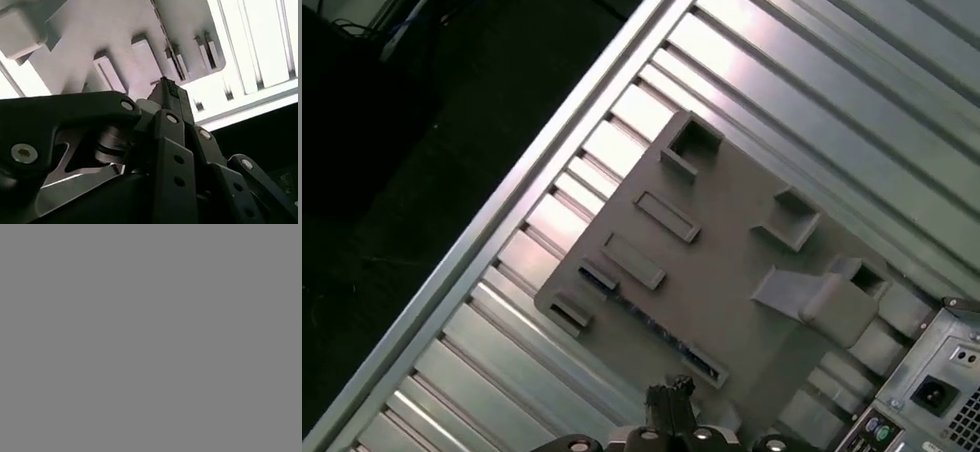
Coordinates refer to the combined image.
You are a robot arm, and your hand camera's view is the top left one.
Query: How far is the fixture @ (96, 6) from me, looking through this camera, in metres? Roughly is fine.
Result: About 0.31 m.
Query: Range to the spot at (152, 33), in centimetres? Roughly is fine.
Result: About 33 cm.
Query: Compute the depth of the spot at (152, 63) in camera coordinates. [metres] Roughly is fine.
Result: About 0.33 m.
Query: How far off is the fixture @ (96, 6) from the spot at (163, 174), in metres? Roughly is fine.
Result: About 0.27 m.
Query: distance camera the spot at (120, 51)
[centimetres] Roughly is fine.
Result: About 34 cm.
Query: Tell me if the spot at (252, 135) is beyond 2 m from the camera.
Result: No.
